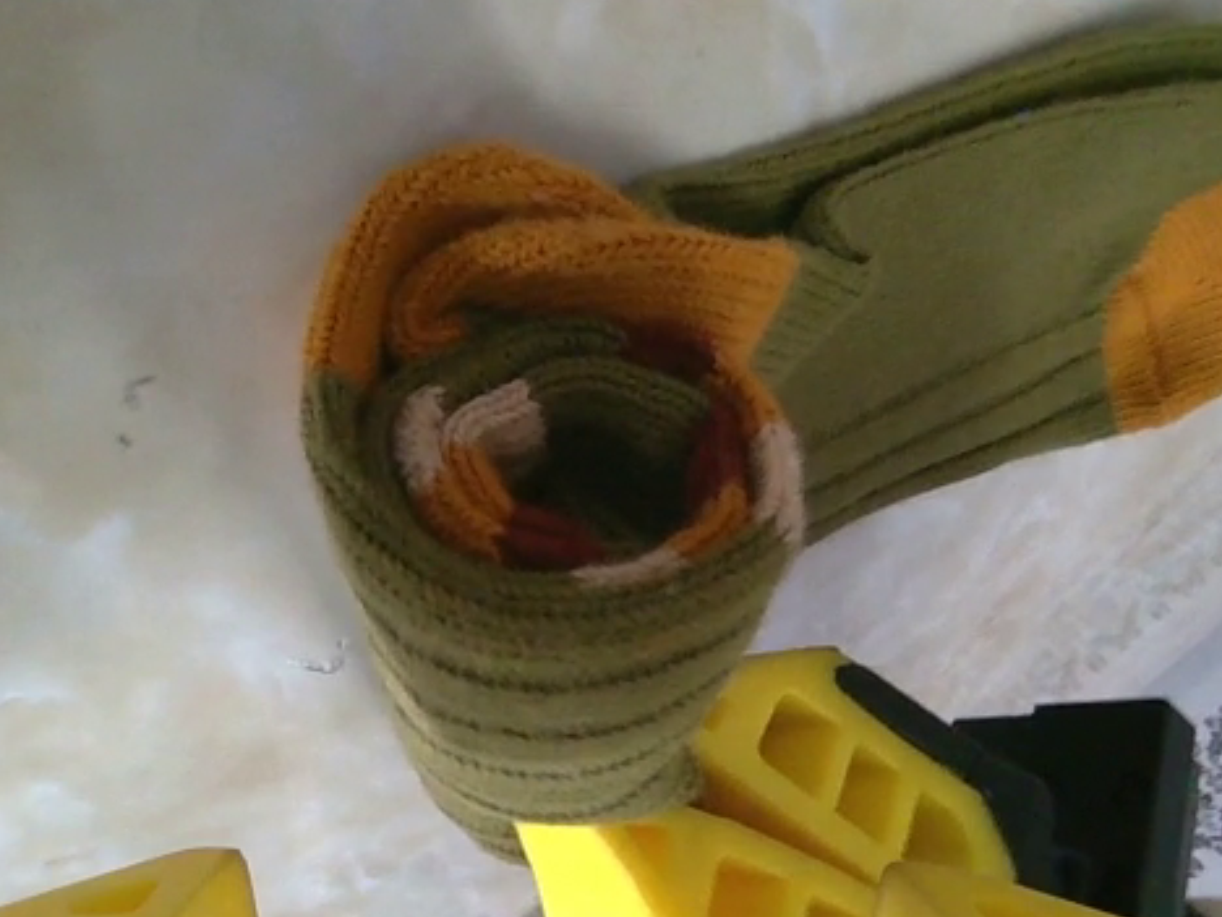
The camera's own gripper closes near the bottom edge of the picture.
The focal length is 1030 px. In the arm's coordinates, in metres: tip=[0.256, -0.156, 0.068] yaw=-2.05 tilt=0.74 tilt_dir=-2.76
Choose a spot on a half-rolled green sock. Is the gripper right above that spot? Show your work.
Half-rolled green sock: at (575, 604)
Where the gripper would land: (305, 522)
Error right in the image ≈ 0.014 m
Error up in the image ≈ 0.015 m (as if seen from straight overhead; perspective puts the point's pixel below the landing spot)
Image right, in the arm's axes = (cos(yaw), sin(yaw)) = (cos(-2.05), sin(-2.05)) = (-0.461, -0.887)
Image up, in the arm's axes = (-sin(yaw), cos(yaw)) = (0.887, -0.461)
Move = error right × image right + error up × image up = 0.014 × (-0.461, -0.887) + 0.015 × (0.887, -0.461) = (0.007, -0.019) m
Target = tip + move = (0.256, -0.156) + (0.007, -0.019) = (0.263, -0.175) m
Length of the move = √(0.007² + (-0.019)²) = 0.02025 m
Lined up (within 0.02 m)? 0.02025 ≥ 0.02, so no
